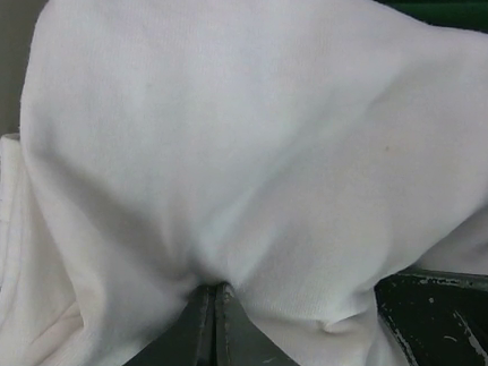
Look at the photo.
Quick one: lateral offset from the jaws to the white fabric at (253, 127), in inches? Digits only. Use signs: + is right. 0.4
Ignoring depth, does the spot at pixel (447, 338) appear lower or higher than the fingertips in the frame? lower
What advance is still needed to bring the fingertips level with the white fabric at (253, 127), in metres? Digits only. 0.022
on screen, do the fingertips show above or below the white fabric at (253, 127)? below
